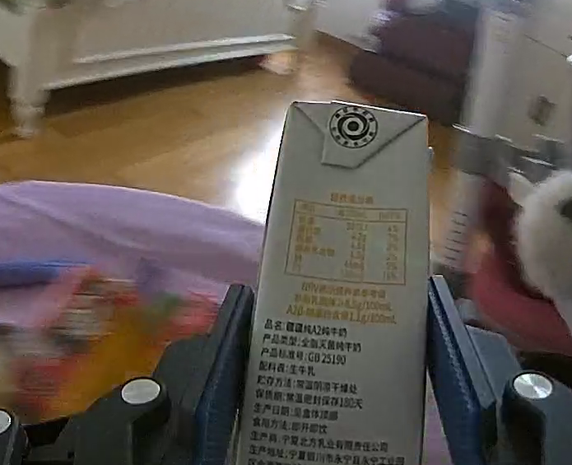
The surface at <538, 177> is less than 49 centimetres from camera, true? Reply YES or NO.
NO
In this picture, how far from the camera is the surface at <416, 444>? Roughly is fine. Spell it out.
ten centimetres
What is the depth value of the surface at <360, 26>? Roughly is fine. Spell it out.
three hundred sixty-four centimetres
What distance is the surface at <104, 220> from the camera at? Roughly is fine. Spell it out.
forty-two centimetres
How far away from the viewer does the surface at <279, 90> sit? Roughly is fine. Spell it out.
two hundred sixty-eight centimetres
